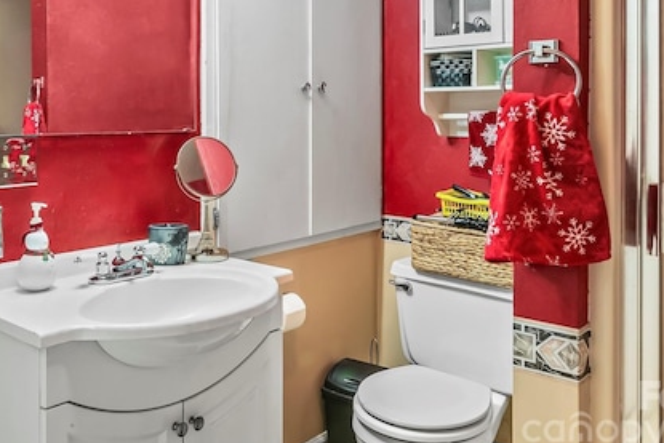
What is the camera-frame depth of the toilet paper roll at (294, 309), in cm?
188.5
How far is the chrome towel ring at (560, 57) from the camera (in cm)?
126.6
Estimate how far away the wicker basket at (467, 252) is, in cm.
217.6
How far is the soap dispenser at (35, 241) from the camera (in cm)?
156.9
